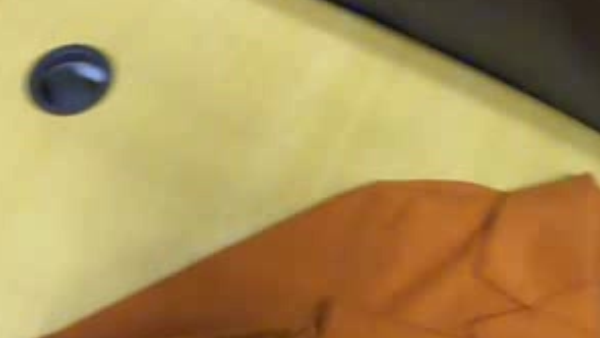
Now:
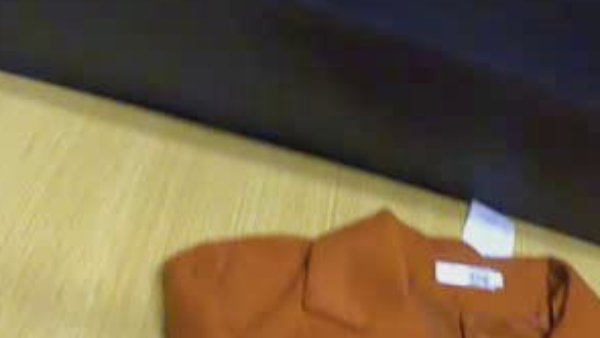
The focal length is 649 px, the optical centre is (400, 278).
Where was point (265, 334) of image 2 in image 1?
[425, 296]
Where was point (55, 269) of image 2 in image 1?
[212, 185]
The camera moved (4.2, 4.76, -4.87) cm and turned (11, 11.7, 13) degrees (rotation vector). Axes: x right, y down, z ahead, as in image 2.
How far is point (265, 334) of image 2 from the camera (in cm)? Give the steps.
Same point in image 1: (425, 296)
Lens distortion: too large to triangulate
Depth ≈ 42.4 cm
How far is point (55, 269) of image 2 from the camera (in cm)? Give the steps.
Same point in image 1: (212, 185)
Lens distortion: too large to triangulate
Depth ≈ 39.6 cm
